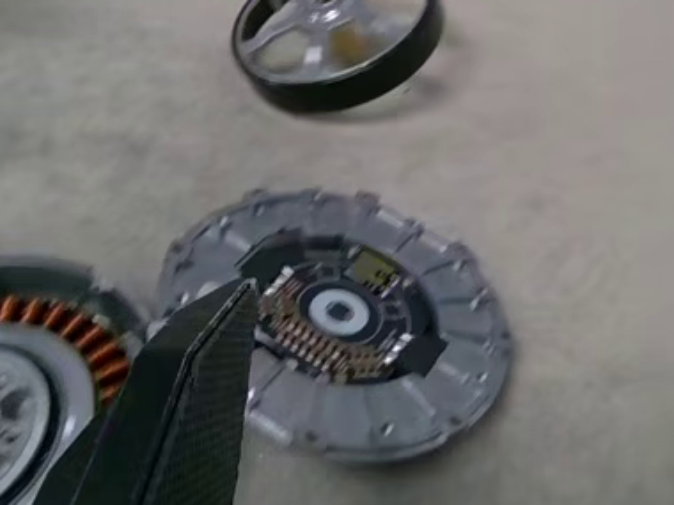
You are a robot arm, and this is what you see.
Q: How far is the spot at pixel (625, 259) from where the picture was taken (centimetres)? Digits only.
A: 19
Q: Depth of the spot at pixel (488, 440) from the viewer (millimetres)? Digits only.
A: 154
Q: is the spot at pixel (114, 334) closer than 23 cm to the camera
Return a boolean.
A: True
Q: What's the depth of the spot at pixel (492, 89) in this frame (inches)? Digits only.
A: 9
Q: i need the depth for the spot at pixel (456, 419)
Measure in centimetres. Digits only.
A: 15
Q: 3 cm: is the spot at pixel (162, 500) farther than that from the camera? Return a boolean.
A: True
